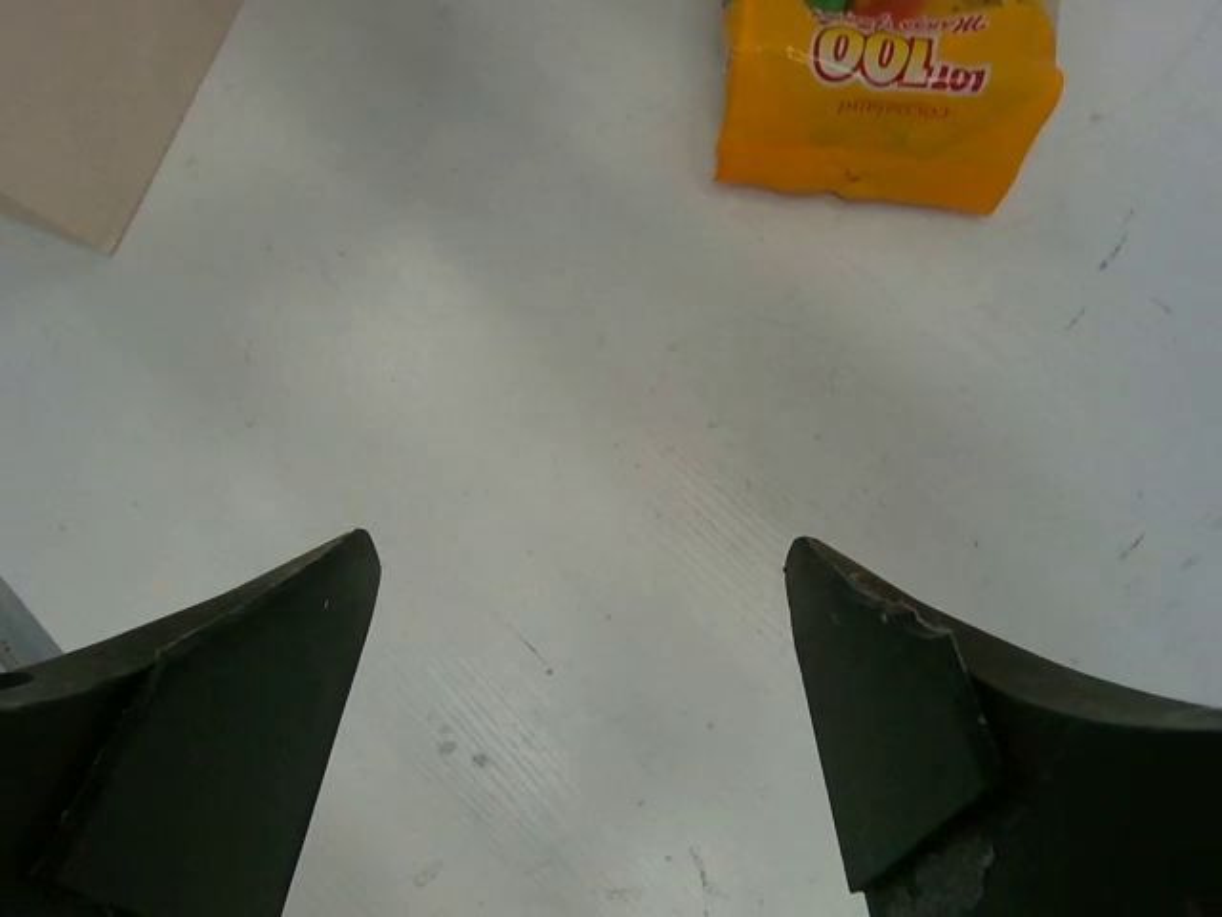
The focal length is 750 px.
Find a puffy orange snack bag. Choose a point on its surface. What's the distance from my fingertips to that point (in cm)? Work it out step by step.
Where the fingertips would meet: at (579, 553), depth ≈ 14.9 cm
Puffy orange snack bag: at (867, 100), depth ≈ 29.7 cm
Ahead = object depth - fingertip depth = 29.7 - 14.9 = 14.8 cm
Right of the fingertips ≈ 10.9 cm
Down from the fingertips ≈ -16.5 cm
Straight-line distance = √(ahead² + right² + down²) = √(14.8² + 10.9² + (-16.5)²) = 24.7 cm
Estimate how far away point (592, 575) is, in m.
0.335
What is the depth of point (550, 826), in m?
0.318
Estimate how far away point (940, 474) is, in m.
0.332
